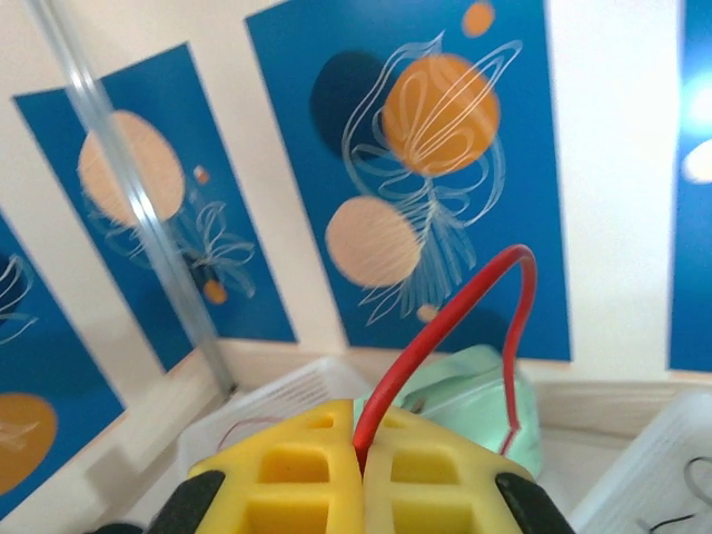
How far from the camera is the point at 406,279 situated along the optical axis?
0.76 m

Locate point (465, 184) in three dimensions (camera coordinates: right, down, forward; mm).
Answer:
(161, -120, 630)

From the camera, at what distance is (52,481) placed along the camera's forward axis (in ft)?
2.57

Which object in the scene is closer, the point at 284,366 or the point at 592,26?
the point at 592,26

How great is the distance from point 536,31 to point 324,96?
0.986ft

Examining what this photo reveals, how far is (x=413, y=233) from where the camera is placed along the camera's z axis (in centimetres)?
70.7

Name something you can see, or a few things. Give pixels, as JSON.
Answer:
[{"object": "red cable", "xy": [445, 323]}]

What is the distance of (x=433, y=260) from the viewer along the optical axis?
2.349ft

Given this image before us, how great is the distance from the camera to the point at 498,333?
73.0cm

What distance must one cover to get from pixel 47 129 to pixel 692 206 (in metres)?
1.02

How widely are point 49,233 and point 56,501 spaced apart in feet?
1.60

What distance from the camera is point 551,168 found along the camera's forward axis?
570 millimetres

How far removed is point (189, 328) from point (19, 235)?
0.41m

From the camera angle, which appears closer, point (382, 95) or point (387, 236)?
point (382, 95)

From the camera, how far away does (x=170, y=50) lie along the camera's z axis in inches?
29.03

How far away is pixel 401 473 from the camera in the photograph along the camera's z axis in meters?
0.07

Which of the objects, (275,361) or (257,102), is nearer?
(257,102)

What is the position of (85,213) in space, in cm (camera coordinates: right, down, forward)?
(-52.2, -10.5, 84.3)
